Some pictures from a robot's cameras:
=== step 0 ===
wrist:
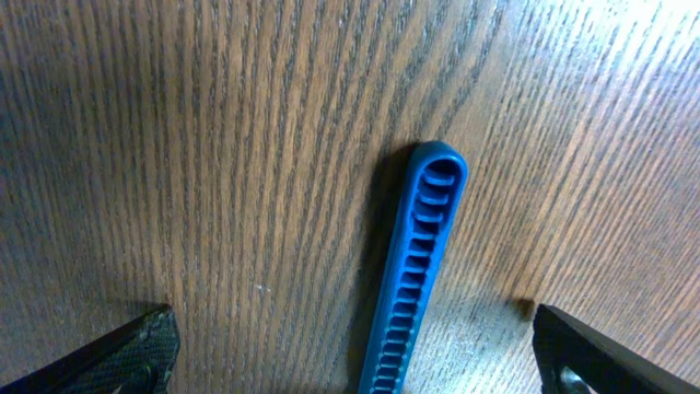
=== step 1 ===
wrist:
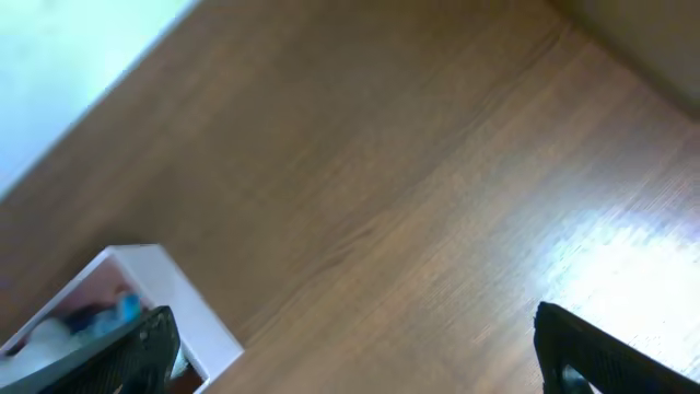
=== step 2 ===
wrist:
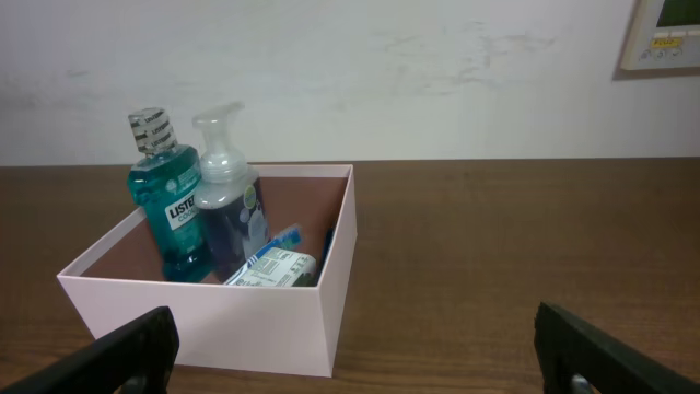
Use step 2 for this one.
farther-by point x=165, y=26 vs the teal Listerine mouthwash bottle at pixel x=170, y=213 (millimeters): 242
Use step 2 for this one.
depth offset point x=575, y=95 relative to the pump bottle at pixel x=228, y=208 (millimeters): 223
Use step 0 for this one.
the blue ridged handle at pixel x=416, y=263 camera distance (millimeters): 80
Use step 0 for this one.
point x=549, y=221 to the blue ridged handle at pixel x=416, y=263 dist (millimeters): 36
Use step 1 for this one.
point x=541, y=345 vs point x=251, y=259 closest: point x=541, y=345
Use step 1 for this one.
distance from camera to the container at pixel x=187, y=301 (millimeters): 445
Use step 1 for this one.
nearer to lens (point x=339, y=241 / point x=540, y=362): point x=540, y=362
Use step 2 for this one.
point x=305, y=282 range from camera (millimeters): 337
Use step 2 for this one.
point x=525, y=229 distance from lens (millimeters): 423
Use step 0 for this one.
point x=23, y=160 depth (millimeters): 77
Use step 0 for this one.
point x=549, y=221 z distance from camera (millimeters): 87
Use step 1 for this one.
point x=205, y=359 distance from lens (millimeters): 390
